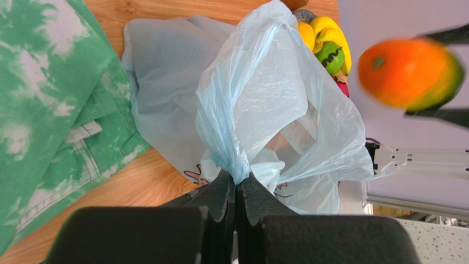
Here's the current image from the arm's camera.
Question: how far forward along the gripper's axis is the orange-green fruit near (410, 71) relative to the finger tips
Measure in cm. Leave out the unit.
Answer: 8.1

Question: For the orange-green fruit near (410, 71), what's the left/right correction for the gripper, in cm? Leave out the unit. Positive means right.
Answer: +14.1

